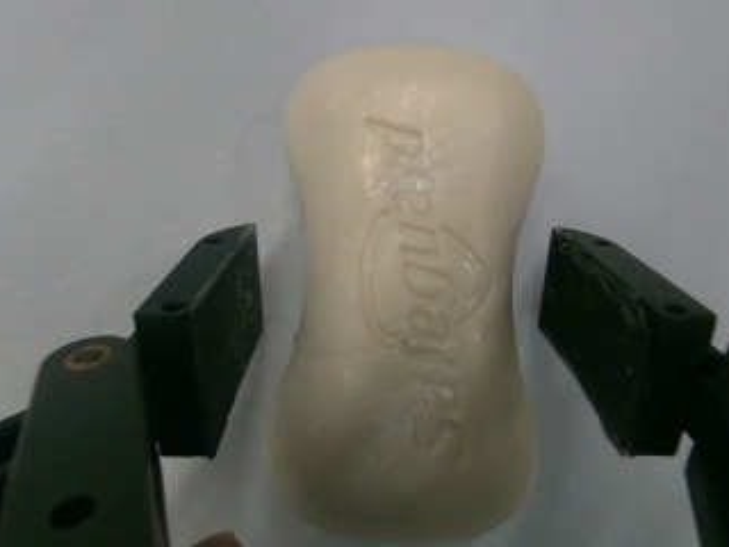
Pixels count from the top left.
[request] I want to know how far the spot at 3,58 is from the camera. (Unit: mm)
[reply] 118
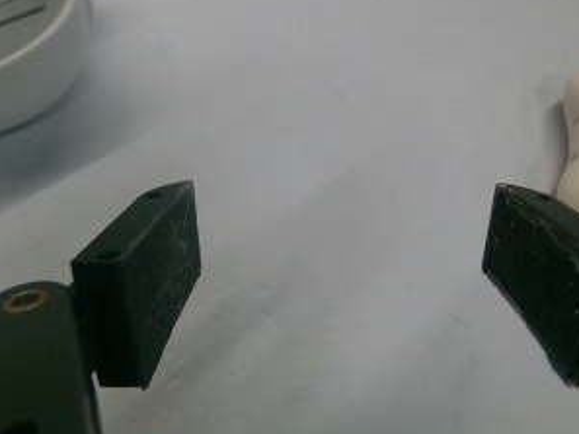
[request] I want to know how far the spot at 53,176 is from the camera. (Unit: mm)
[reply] 160
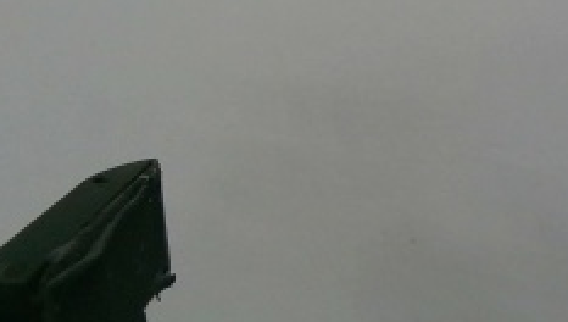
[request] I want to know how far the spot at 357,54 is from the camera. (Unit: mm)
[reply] 212
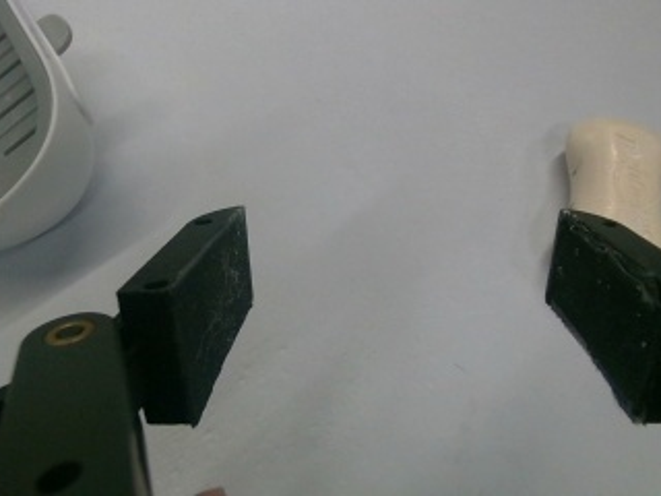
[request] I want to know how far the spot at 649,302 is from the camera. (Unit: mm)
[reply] 70
